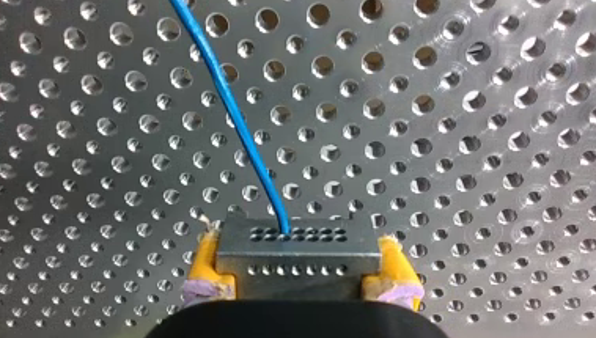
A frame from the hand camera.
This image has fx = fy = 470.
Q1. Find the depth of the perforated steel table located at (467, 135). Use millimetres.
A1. about 207 mm

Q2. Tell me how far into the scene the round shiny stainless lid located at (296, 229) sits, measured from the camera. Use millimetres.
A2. can't see any round shiny stainless lid

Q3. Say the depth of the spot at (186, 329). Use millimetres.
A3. about 79 mm

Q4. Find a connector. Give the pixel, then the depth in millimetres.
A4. (296, 246), 117 mm

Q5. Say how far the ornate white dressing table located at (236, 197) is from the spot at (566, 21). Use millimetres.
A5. no ornate white dressing table visible

